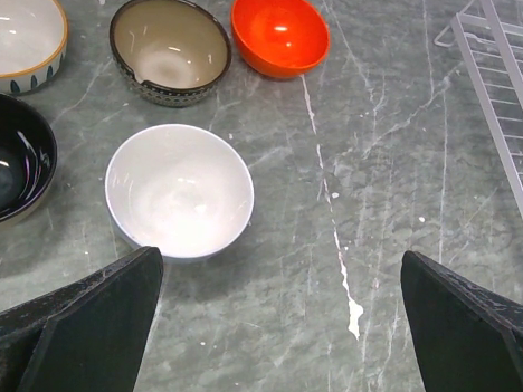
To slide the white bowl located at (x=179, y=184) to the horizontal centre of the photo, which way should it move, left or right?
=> right
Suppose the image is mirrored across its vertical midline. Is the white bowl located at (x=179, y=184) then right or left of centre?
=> right
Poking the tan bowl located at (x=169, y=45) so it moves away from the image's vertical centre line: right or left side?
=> right
